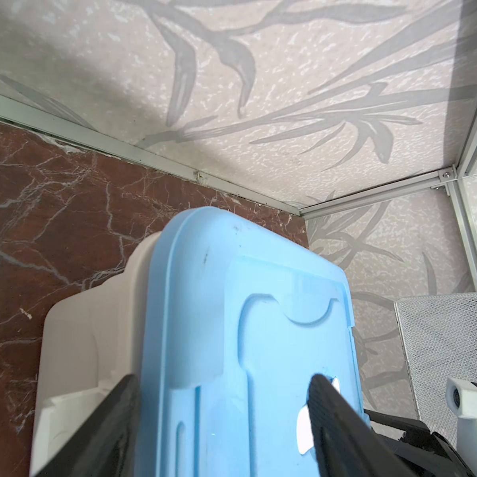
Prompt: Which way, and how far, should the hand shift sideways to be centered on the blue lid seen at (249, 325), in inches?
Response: right 0.7 inches

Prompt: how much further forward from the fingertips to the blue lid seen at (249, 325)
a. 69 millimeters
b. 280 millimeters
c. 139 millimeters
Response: a.

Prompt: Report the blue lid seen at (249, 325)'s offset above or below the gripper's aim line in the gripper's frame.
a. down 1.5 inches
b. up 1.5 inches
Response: a.

